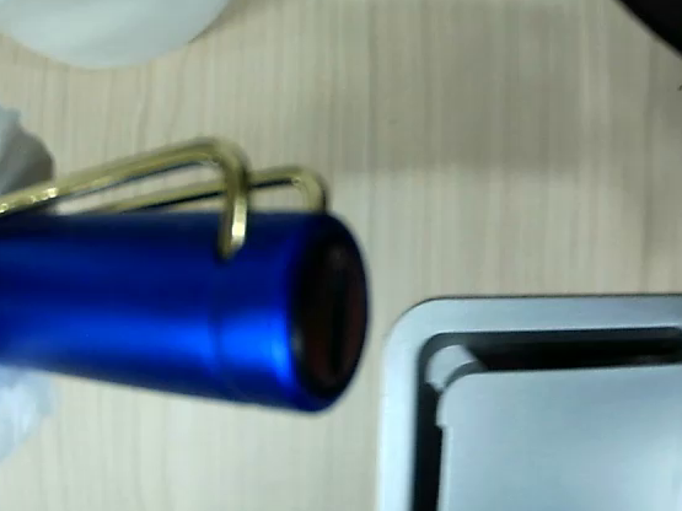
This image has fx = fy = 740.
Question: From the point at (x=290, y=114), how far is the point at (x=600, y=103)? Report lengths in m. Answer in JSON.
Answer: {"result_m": 0.085}

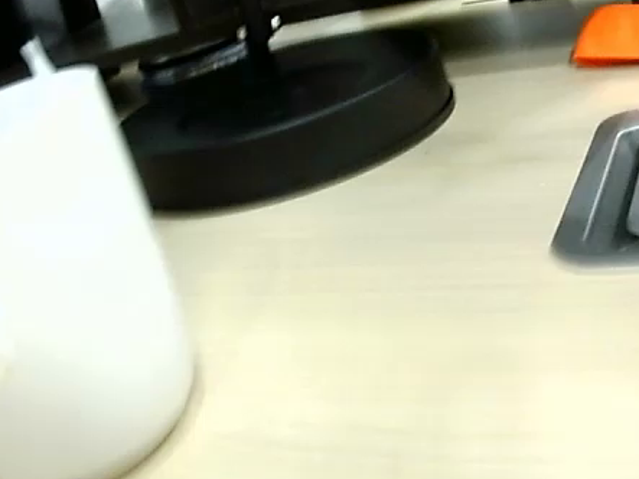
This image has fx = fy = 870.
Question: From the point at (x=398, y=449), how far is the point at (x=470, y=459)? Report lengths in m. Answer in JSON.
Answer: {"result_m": 0.017}

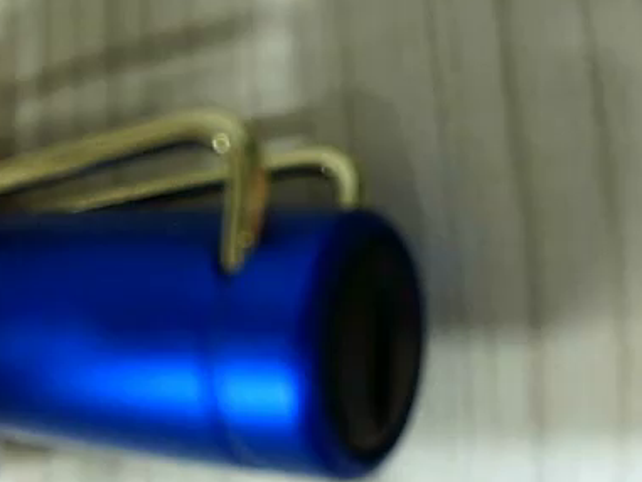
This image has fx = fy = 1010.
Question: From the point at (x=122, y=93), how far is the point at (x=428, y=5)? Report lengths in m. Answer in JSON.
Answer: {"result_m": 0.021}

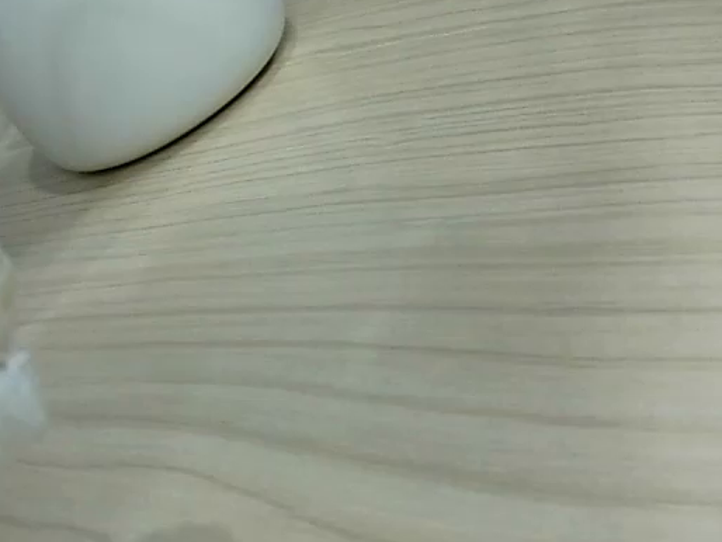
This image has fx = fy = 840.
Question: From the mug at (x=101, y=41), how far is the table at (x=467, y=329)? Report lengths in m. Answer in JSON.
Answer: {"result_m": 0.121}

